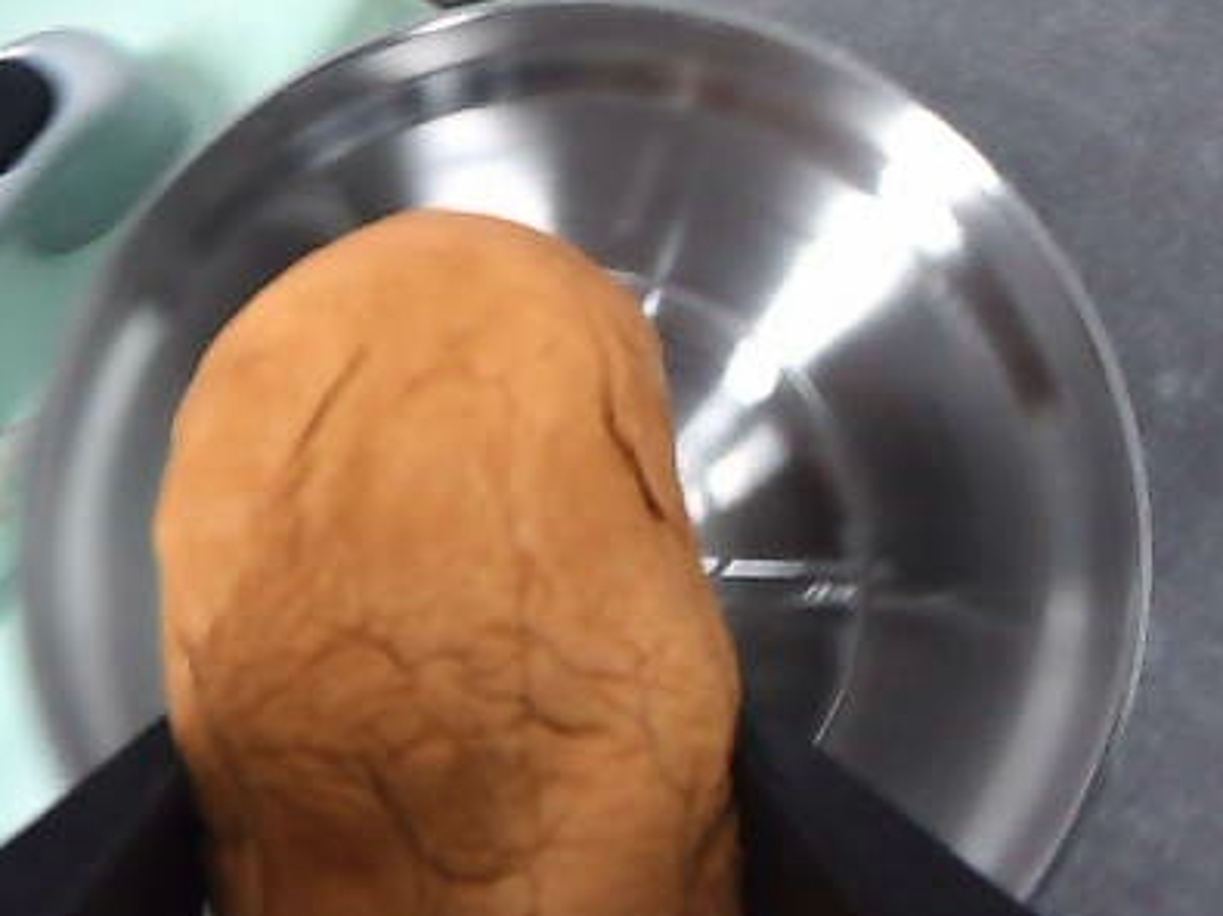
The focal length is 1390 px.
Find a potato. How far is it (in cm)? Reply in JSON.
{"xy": [453, 682], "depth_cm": 10.6}
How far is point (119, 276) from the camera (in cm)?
20.4
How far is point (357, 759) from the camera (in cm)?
10.5
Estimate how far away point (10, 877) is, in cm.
9.0
